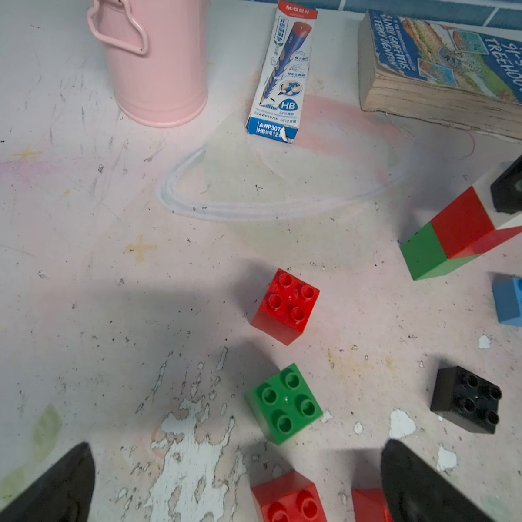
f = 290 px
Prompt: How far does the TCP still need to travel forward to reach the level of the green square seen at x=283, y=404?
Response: 6.0cm

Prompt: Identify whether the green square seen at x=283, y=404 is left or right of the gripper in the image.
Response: right

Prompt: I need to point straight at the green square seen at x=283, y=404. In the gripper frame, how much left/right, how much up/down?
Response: right 2.7cm, then down 5.1cm

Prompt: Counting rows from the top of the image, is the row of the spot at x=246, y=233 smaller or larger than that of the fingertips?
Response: smaller

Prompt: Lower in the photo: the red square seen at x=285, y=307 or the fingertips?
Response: the fingertips

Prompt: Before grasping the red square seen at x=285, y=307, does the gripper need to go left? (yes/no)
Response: no

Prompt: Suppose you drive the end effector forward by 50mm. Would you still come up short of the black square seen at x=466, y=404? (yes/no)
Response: yes

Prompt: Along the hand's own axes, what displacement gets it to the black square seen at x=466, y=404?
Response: right 15.6cm, then down 7.3cm, then forward 7.9cm

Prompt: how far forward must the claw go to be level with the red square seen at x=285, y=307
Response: 10.2cm

